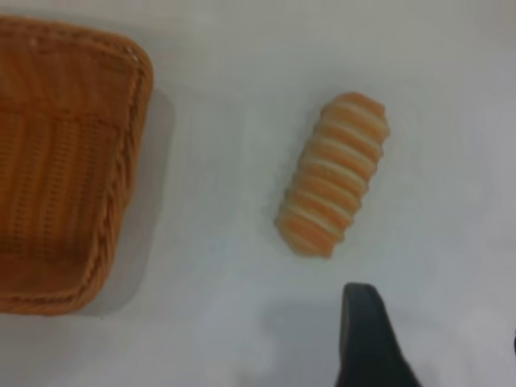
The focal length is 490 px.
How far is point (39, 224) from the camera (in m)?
0.409
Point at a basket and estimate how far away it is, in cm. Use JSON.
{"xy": [76, 84], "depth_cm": 40.1}
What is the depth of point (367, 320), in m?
0.105
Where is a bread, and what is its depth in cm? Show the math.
Location: (341, 156)
Edges: (299, 253), (367, 97)
Size in the image = √((367 − 299)² + (253 − 97)²) = 170 px
True size ≈ 14.4 cm
Distance from the camera = focal length × true size / size in the image = 490 × 14.4 / 170 = 41.5 cm
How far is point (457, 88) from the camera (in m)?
0.460
